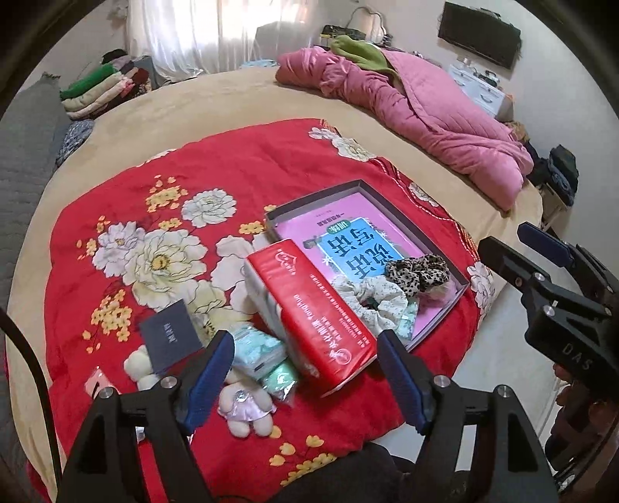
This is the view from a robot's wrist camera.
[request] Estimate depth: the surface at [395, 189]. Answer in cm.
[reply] The surface at [395, 189] sits about 49.5 centimeters away.
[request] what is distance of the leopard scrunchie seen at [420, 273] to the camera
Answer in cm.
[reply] Roughly 31.3 centimeters.
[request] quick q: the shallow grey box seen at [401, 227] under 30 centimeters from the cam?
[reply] No.
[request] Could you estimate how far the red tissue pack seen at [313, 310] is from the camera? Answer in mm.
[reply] The red tissue pack seen at [313, 310] sits about 246 millimeters away.
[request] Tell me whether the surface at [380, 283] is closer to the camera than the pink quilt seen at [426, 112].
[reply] Yes.
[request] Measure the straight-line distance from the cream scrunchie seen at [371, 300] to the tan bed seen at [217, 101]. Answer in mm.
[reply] About 1022 millimeters.
